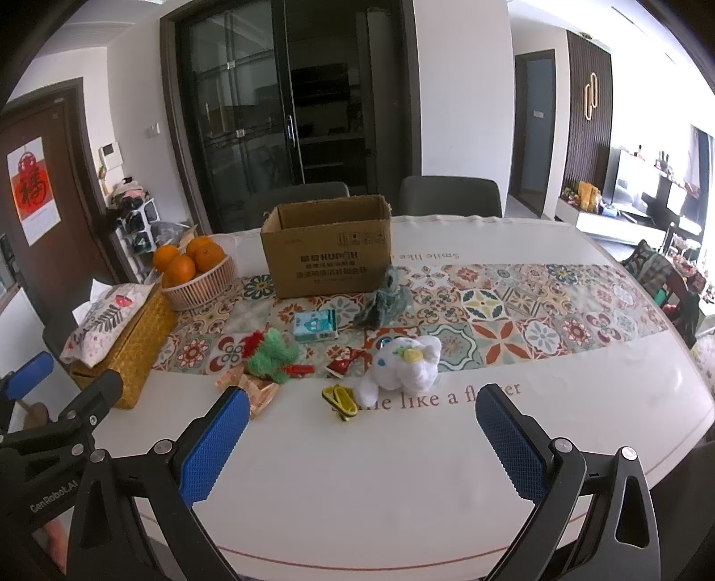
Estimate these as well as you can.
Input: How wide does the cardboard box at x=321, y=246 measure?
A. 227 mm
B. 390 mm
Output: A
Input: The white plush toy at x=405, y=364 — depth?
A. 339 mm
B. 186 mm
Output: A
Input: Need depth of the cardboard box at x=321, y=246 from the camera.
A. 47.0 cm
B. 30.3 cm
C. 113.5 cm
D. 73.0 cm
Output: A
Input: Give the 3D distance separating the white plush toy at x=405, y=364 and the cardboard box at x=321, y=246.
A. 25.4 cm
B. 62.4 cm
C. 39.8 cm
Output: A
